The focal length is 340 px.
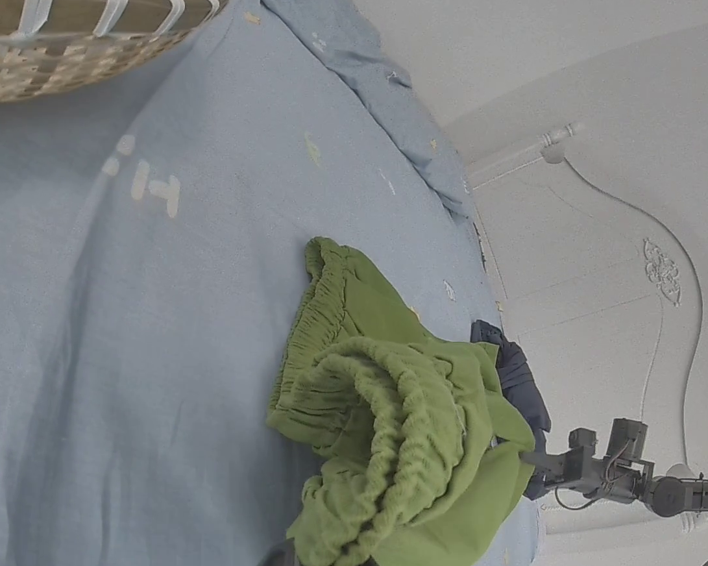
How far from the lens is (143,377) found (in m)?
0.118

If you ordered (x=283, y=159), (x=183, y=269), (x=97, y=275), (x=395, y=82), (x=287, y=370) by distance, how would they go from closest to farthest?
(x=97, y=275) < (x=183, y=269) < (x=287, y=370) < (x=283, y=159) < (x=395, y=82)

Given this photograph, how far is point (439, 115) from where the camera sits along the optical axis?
179.3 centimetres

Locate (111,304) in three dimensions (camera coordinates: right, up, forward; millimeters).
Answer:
(-99, -4, 119)

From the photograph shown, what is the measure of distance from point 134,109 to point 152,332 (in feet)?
0.451

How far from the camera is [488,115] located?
66.28 inches

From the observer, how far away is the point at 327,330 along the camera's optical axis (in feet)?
0.727

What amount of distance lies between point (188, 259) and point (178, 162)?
6.6 cm

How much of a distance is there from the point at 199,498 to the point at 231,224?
155mm

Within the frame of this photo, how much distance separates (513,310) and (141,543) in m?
1.191

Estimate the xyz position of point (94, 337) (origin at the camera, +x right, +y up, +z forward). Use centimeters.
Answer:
(-10.0, -1.6, 10.8)

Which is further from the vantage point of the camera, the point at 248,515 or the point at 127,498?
the point at 248,515

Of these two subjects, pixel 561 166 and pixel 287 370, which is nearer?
pixel 287 370

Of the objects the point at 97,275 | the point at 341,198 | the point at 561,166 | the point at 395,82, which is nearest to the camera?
the point at 97,275

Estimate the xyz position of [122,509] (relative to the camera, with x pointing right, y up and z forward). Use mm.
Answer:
(-85, -78, 86)

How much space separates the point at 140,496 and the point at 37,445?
4.3 centimetres

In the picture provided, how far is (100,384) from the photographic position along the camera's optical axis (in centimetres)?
10.2

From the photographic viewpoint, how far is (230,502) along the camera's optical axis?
12.3cm

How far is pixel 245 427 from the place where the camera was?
0.149m

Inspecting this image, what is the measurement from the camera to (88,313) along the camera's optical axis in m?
0.109

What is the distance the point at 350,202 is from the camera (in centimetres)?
37.7

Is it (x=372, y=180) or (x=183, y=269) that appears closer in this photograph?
(x=183, y=269)

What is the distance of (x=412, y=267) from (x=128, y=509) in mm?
431
